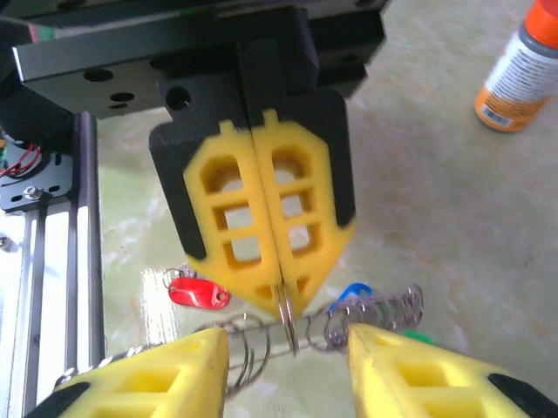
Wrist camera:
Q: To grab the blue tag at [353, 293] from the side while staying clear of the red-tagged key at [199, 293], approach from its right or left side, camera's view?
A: right
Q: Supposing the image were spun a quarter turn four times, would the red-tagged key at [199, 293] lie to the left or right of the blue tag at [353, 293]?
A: left
